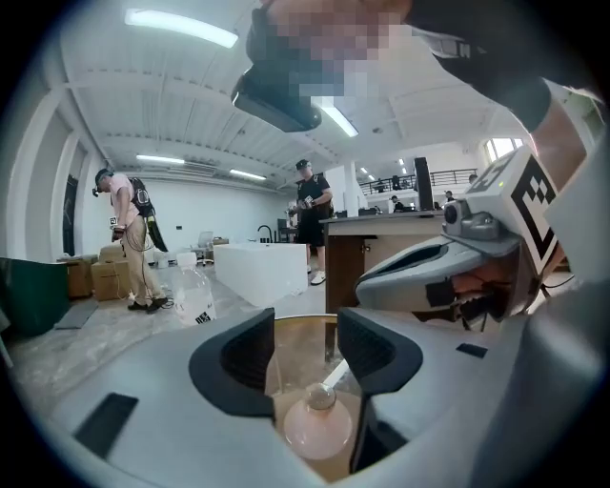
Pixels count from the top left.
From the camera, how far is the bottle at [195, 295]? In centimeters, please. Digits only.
18.2

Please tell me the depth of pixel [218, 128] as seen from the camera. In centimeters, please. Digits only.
235.1

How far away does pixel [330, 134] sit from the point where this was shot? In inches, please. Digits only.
117.3

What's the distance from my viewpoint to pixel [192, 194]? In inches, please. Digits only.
154.7

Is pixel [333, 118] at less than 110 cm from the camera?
no

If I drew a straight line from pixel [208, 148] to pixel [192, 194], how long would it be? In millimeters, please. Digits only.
1806

